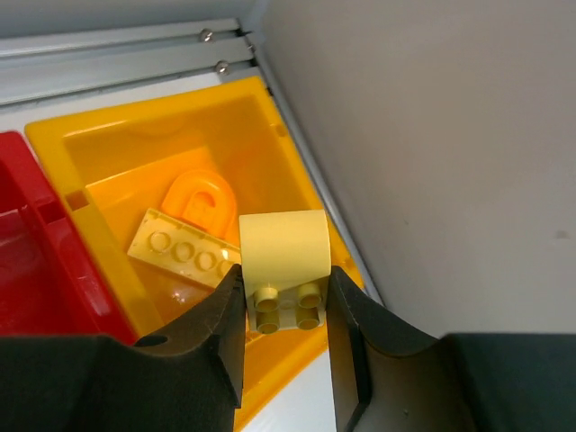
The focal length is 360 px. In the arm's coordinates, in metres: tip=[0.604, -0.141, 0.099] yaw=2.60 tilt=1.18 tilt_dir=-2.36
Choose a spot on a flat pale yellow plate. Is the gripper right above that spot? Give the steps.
Flat pale yellow plate: pixel (184, 247)
Going straight down, the gripper lands at: (287, 273)
Error right in the image: about -0.019 m
Error up in the image: about 0.026 m
Image right, in the arm's axes = (cos(yaw), sin(yaw)) = (cos(2.60), sin(2.60)) = (-0.857, 0.516)
Image up, in the arm's axes = (-sin(yaw), cos(yaw)) = (-0.516, -0.857)
Move = error right * image right + error up * image up = -0.019 * (-0.857, 0.516) + 0.026 * (-0.516, -0.857) = (0.003, -0.032) m
New position = tip + move = (0.604, -0.141) + (0.003, -0.032) = (0.607, -0.173) m
Distance to move = sqrt(0.003^2 + (-0.032)^2) = 0.032 m
Lined up (within 0.02 m)? 0.032 >= 0.02, so no
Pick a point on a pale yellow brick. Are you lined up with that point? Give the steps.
Pale yellow brick: pixel (285, 247)
Going straight down, the gripper lands at: (287, 273)
Error right in the image: about -0.014 m
Error up in the image: about 0.007 m
Image right, in the arm's axes = (cos(yaw), sin(yaw)) = (cos(2.60), sin(2.60)) = (-0.857, 0.516)
Image up, in the arm's axes = (-sin(yaw), cos(yaw)) = (-0.516, -0.857)
Move = error right * image right + error up * image up = -0.014 * (-0.857, 0.516) + 0.007 * (-0.516, -0.857) = (0.008, -0.013) m
New position = tip + move = (0.604, -0.141) + (0.008, -0.013) = (0.612, -0.154) m
Distance to move = sqrt(0.008^2 + (-0.013)^2) = 0.015 m
Lined up (within 0.02 m)? 0.015 < 0.02, so yes
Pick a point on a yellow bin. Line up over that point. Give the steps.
Yellow bin: pixel (109, 126)
Going straight down, the gripper lands at: (287, 273)
Error right in the image: about -0.073 m
Error up in the image: about 0.063 m
Image right, in the arm's axes = (cos(yaw), sin(yaw)) = (cos(2.60), sin(2.60)) = (-0.857, 0.516)
Image up, in the arm's axes = (-sin(yaw), cos(yaw)) = (-0.516, -0.857)
Move = error right * image right + error up * image up = -0.073 * (-0.857, 0.516) + 0.063 * (-0.516, -0.857) = (0.030, -0.092) m
New position = tip + move = (0.604, -0.141) + (0.030, -0.092) = (0.634, -0.233) m
Distance to move = sqrt(0.030^2 + (-0.092)^2) = 0.097 m
Lined up already (within 0.02 m)? 0.097 >= 0.02, so no
